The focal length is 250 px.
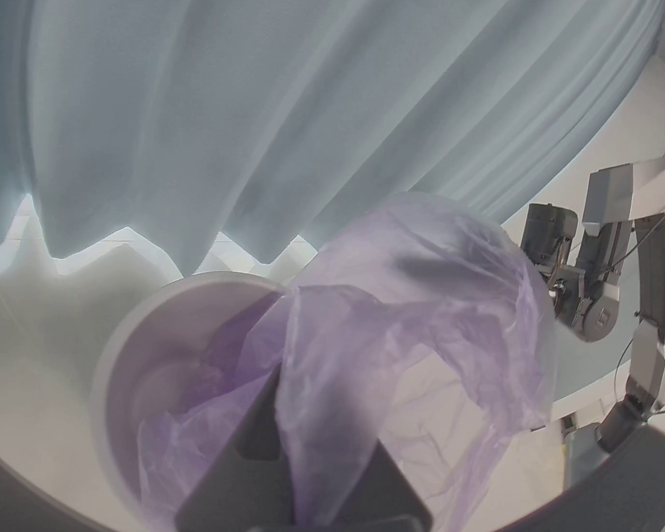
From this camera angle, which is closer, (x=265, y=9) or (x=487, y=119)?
(x=265, y=9)

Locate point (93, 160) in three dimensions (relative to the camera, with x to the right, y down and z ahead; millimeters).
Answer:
(-280, -118, 195)

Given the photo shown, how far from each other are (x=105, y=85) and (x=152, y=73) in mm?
61

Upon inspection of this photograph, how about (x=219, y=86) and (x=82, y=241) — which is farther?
(x=82, y=241)

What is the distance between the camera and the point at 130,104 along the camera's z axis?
0.188m

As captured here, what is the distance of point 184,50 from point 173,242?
0.280 m

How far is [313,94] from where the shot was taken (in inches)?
11.25

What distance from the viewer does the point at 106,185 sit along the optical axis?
0.799ft

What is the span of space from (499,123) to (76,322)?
0.910m

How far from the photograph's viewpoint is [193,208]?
0.980 ft

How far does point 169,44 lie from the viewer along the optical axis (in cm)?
16.5

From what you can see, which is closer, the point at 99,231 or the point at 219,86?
the point at 219,86

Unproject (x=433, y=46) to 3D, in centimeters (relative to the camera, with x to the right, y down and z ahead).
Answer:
(13.6, -26.3, 22.9)

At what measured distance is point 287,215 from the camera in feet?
1.360

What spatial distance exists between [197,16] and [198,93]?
0.085 metres

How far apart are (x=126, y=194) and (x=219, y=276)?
0.264 meters

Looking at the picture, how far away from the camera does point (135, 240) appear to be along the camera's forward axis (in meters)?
0.371

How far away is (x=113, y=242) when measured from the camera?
0.343m

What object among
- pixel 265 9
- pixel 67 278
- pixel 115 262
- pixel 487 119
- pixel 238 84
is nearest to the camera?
pixel 265 9

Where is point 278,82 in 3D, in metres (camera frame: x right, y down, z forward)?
(-0.046, -0.167, 0.187)

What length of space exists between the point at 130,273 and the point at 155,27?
372 mm

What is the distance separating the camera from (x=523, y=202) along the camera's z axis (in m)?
1.474

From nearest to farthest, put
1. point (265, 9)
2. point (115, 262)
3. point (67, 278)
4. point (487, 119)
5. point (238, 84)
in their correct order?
1. point (265, 9)
2. point (238, 84)
3. point (67, 278)
4. point (115, 262)
5. point (487, 119)
